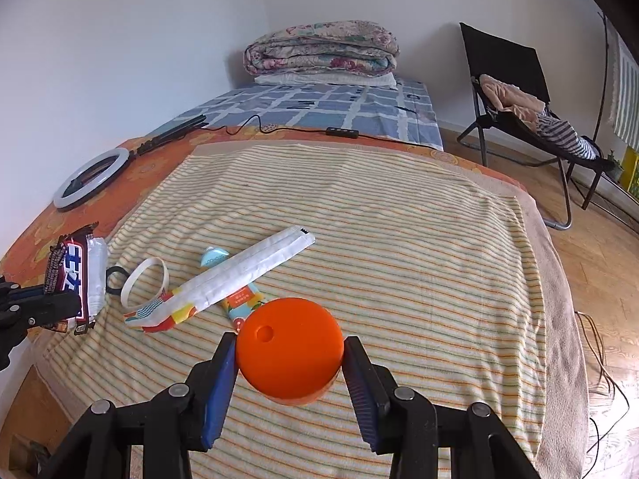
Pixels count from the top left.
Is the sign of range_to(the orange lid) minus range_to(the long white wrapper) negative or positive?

negative

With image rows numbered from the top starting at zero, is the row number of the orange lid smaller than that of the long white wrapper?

no

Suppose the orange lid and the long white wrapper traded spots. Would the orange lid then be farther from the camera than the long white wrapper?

yes

